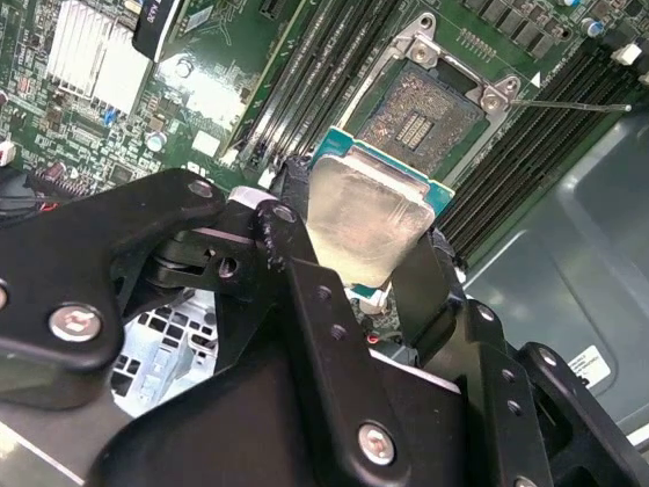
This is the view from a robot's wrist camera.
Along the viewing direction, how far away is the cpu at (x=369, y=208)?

The cpu at (x=369, y=208) sits about 144 millimeters away.

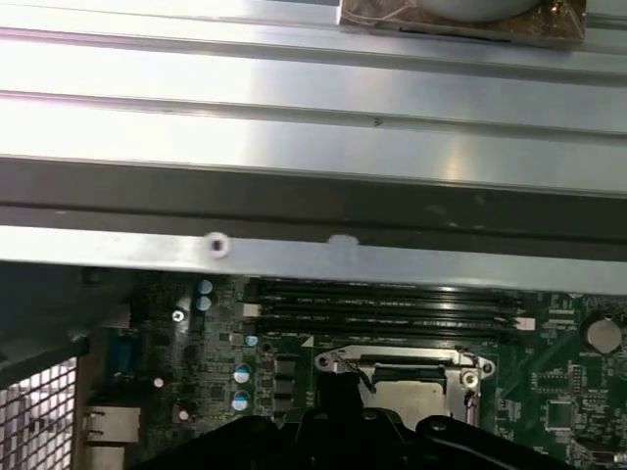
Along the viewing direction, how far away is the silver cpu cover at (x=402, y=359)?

The silver cpu cover at (x=402, y=359) sits about 218 millimeters away.

